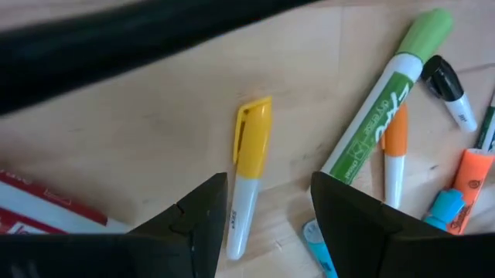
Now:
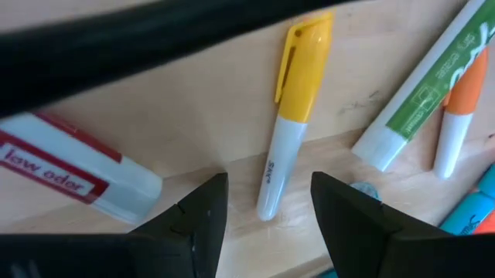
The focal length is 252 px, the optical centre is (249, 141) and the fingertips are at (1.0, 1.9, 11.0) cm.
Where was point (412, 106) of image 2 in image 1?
[348, 157]
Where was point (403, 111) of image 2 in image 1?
[342, 160]
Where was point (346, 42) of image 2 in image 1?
[289, 110]
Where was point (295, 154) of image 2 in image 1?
[255, 201]
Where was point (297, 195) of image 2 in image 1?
[262, 235]
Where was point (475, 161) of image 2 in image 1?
[422, 191]
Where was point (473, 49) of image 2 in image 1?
[388, 111]
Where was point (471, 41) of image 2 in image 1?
[386, 105]
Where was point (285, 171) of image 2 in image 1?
[247, 217]
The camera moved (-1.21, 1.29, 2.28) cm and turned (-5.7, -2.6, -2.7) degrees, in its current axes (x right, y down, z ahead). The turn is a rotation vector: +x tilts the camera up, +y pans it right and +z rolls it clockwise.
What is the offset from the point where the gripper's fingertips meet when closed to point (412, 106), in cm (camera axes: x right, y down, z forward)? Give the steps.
Match in image 1: (348, 157)
Lens distortion: small
With the camera's turn undone = (348, 157) rotated by (5.7, 2.6, 2.7) degrees = (361, 137)
Shift in x = 361 - 412 = -51 px
Pixels from centre = 361 - 249 = 112 px
Depth = (focal length · move right - pixels from centre · move ahead) / shift = (252 · (-1.21) - 112 · 2.28) / (-51) = (-304.92 - 255.36) / (-51) = -560.28 / (-51) = 11.0 cm
Right of the camera = (x - centre x) · depth / focal length = (412 - 249) · 11.0 / 252 = 7.1 cm
Down from the camera = (y - centre y) · depth / focal length = (106 - 141) · 11.0 / 252 = -1.5 cm
Offset = (right, down, depth) - fingertips = (7.1, -1.5, 11.0) - (1.0, 1.9, 11.0) = (6.1, -3.4, 0.0) cm
Between the fingers? no
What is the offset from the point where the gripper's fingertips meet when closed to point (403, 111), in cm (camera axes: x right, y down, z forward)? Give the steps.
Match in image 1: (342, 160)
Lens distortion: small
With the camera's turn undone = (342, 160) rotated by (5.7, 2.6, 2.7) degrees = (354, 140)
Shift in x = 354 - 403 = -49 px
Pixels from centre = 354 - 249 = 105 px
Depth = (focal length · move right - pixels from centre · move ahead) / shift = (252 · (-1.21) - 105 · 2.28) / (-49) = (-304.92 - 239.4) / (-49) = -544.32 / (-49) = 11.1 cm
Right of the camera = (x - centre x) · depth / focal length = (403 - 249) · 11.1 / 252 = 6.8 cm
Down from the camera = (y - centre y) · depth / focal length = (111 - 141) · 11.1 / 252 = -1.3 cm
Offset = (right, down, depth) - fingertips = (6.8, -1.3, 11.1) - (1.0, 1.9, 11.0) = (5.8, -3.2, 0.1) cm
Between the fingers? no
